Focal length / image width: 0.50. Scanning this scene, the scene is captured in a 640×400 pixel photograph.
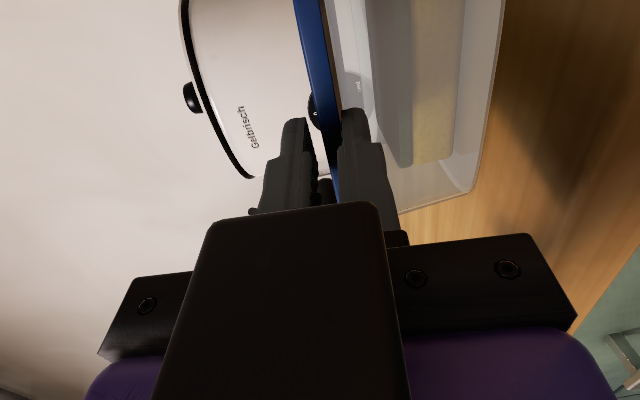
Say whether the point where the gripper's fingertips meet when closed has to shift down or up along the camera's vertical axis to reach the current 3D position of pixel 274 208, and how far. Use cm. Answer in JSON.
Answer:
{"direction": "down", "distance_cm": 3.2}

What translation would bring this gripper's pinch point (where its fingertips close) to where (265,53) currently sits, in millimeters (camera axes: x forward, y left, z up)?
(168, 58, 115)

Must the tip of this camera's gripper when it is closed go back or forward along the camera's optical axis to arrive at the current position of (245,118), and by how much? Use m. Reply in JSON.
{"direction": "forward", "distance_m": 0.195}

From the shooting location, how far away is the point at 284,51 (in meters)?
0.323

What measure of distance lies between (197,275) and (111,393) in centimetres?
3.4

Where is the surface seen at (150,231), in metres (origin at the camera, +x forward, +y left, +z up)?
(0.926, 0.477, -0.089)

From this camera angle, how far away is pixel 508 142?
0.141 m

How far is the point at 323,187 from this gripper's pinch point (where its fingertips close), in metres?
0.493

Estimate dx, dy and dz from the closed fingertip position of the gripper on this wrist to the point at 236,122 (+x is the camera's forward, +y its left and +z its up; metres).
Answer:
(0.197, 0.093, 0.054)

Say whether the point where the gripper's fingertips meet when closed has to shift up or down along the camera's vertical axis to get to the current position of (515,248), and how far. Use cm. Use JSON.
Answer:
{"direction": "down", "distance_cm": 3.9}

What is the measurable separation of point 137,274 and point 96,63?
671mm

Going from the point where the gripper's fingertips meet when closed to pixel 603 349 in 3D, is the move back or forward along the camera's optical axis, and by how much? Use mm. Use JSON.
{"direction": "forward", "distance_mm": 143}

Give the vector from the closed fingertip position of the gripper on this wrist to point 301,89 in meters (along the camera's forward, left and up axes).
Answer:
(0.182, 0.023, 0.084)

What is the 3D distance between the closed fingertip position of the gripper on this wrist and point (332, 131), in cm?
1.4

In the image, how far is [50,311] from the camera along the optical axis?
1.128m

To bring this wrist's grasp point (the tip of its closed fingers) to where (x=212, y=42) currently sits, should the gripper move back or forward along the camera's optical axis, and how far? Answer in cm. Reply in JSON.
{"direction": "forward", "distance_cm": 16.8}

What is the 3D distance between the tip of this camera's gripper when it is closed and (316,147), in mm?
241

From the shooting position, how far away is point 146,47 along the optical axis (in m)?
0.611

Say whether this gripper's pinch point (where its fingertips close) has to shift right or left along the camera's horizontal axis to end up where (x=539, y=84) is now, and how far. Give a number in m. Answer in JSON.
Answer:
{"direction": "right", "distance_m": 0.072}
